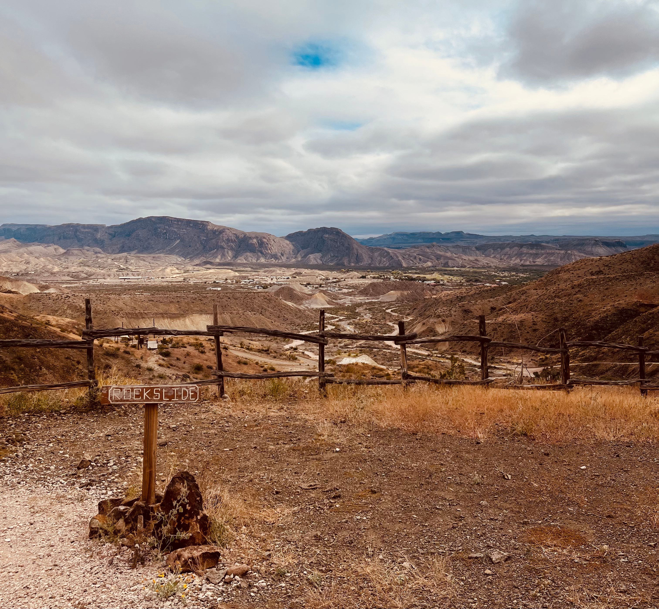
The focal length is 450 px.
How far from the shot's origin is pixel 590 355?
3962cm

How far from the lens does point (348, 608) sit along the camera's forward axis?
3.71 meters

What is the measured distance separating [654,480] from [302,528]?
15.5 ft

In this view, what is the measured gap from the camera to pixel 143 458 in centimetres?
554

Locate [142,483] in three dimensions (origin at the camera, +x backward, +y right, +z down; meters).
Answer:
(-5.23, -2.17, 2.07)

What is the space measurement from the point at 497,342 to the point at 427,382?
2.03 meters

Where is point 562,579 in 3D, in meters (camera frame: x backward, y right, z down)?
(-4.00, 2.06, 2.44)

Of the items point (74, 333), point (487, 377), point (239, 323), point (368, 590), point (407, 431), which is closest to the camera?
point (368, 590)

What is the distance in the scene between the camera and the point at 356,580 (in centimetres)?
406

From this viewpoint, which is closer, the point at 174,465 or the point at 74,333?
the point at 174,465

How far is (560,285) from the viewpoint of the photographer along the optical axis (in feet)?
197

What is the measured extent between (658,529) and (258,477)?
15.4 feet

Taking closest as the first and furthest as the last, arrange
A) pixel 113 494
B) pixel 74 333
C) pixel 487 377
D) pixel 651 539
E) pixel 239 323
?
1. pixel 651 539
2. pixel 113 494
3. pixel 487 377
4. pixel 74 333
5. pixel 239 323

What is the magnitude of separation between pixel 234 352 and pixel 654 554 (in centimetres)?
3885

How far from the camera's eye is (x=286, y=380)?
1150 cm

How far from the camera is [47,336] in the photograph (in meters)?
28.9

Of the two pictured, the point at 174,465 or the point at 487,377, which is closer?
the point at 174,465

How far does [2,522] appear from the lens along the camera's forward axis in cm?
489

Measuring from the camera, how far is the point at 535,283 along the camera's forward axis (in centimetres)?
6700

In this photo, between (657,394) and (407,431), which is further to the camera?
(657,394)

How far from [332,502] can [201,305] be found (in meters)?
72.8

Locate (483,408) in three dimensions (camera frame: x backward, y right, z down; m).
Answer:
(-8.87, 3.02, 2.04)

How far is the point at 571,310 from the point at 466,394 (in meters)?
47.1
